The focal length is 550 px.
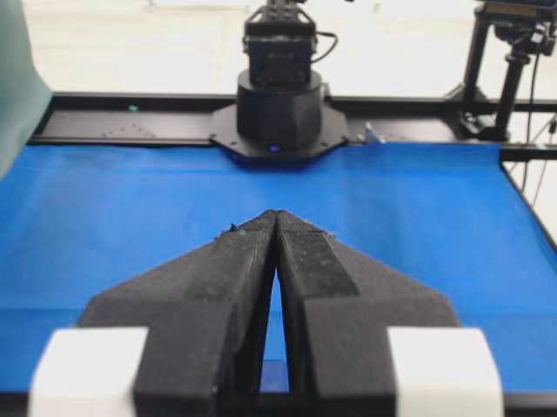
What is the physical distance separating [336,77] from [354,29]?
0.692m

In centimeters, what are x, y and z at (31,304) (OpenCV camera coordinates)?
(-22.9, 9.6, 53.3)

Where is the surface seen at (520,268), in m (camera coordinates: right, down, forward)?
(0.268, 0.067, 0.588)

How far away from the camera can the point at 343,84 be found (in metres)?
2.303

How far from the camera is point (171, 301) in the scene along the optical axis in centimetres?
9.2

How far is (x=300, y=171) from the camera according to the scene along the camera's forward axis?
0.746 metres

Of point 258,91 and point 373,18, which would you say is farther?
point 373,18

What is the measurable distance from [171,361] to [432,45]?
2891mm

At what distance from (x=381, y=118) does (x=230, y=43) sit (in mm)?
2086

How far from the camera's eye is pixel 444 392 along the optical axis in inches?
2.94

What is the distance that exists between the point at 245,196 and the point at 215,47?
2.236m

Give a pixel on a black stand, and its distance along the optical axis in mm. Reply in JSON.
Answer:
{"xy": [509, 78], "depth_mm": 825}

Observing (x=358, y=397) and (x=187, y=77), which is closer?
(x=358, y=397)

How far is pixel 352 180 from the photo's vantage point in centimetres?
73.0

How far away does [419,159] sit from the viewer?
761mm

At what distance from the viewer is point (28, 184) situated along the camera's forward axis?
713 millimetres

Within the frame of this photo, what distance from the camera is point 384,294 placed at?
93mm

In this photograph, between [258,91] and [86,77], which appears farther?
[86,77]
